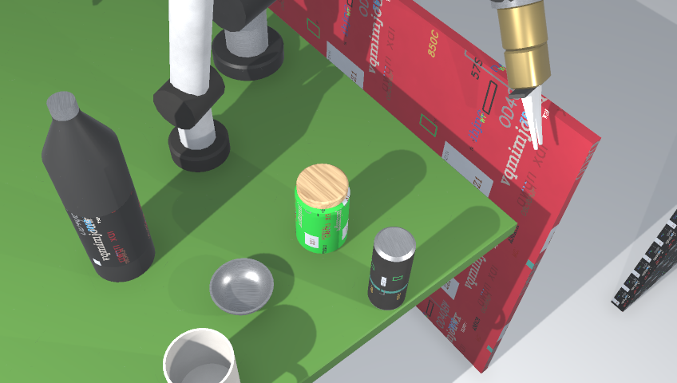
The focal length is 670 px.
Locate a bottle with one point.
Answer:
[96, 191]

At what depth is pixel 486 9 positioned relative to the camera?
99.64 inches

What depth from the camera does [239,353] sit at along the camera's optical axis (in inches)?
34.99

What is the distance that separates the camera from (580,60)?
7.765 ft

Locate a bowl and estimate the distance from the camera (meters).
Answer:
[241, 286], 0.946 meters

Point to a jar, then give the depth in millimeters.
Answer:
(322,208), 900 millimeters

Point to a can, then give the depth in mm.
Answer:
(390, 267), 843 mm

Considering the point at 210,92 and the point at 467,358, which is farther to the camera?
the point at 467,358

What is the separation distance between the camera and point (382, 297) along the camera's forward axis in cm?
90.4

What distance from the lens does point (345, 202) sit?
0.916 metres

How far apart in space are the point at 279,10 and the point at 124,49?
1.400 ft

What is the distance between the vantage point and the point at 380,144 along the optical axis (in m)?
1.124

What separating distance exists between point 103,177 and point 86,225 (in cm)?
9.1

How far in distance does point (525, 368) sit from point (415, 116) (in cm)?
73.6

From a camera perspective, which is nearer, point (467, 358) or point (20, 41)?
point (20, 41)

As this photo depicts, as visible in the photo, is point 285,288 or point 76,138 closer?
point 76,138

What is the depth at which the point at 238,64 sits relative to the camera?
1185 mm

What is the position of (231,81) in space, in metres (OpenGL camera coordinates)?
(-0.191, 0.196, -1.208)

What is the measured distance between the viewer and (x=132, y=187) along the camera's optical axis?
0.856 meters

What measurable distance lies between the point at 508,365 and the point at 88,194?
3.929ft

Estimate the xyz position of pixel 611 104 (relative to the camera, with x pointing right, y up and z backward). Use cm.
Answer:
(90.6, 29.0, -223.5)
